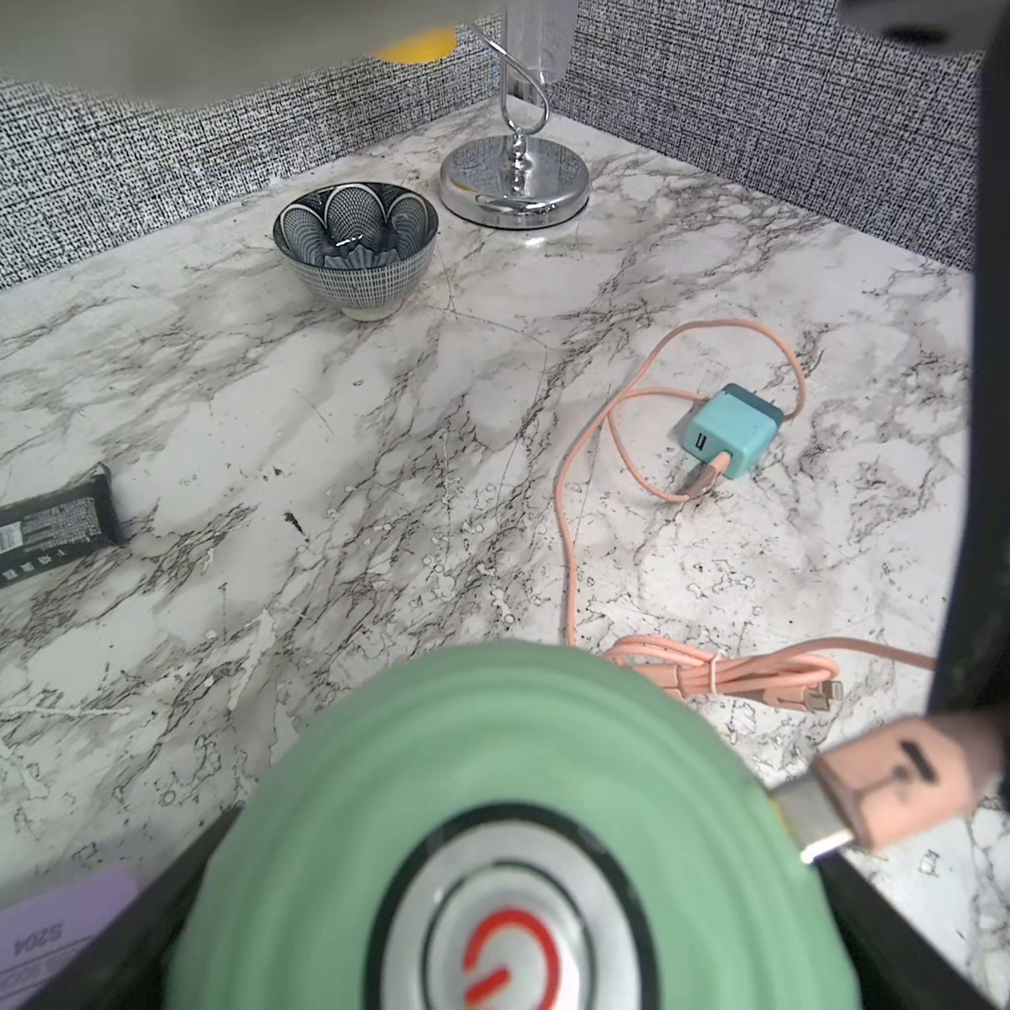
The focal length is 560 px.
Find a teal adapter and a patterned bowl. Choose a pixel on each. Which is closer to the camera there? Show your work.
Teal adapter: pixel (730, 433), depth ≈ 32.4 cm
Patterned bowl: pixel (354, 232), depth ≈ 43.0 cm
Depths: 32.4 < 43.0
Closer: teal adapter
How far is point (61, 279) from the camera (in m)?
0.438
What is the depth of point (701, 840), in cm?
6.1
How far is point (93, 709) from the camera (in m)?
0.249
